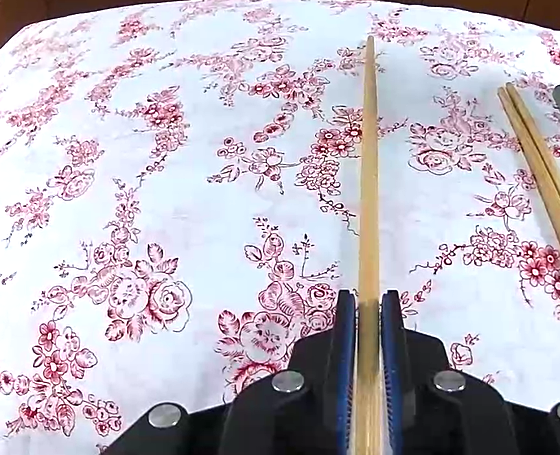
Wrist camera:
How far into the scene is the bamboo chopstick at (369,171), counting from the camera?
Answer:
approximately 16 cm
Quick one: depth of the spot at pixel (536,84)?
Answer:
approximately 20 cm
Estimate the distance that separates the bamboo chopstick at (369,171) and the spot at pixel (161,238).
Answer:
approximately 9 cm
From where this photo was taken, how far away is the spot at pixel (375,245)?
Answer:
approximately 14 cm
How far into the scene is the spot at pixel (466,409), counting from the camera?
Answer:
approximately 6 cm
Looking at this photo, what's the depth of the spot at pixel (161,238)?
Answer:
approximately 15 cm
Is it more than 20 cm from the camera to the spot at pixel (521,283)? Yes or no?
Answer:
no
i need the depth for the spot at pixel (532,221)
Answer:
approximately 14 cm
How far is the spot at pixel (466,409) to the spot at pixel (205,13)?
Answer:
approximately 29 cm
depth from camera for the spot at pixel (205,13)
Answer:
approximately 26 cm
